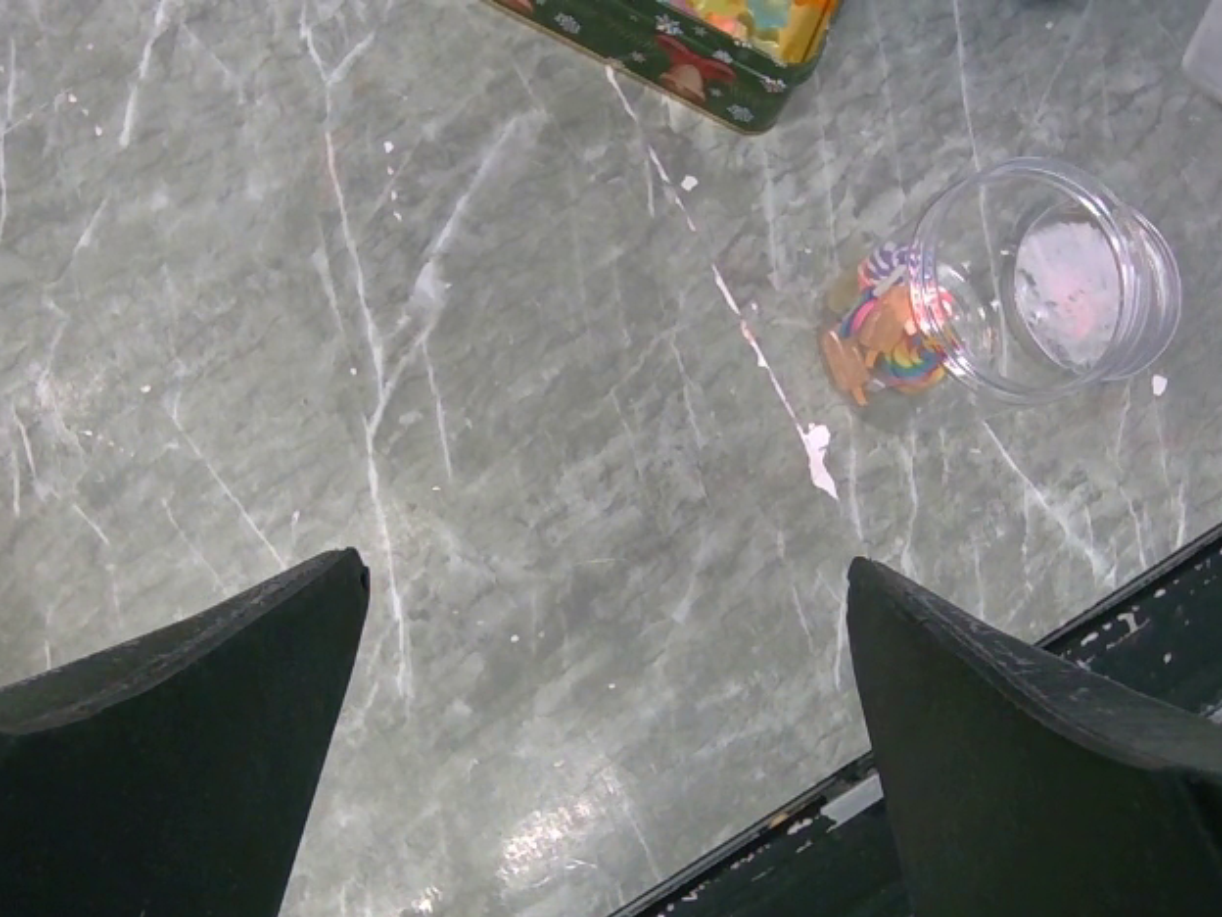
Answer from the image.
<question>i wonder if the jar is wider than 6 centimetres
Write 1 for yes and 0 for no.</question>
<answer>1</answer>
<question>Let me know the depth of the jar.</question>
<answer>Roughly 39.1 centimetres.</answer>
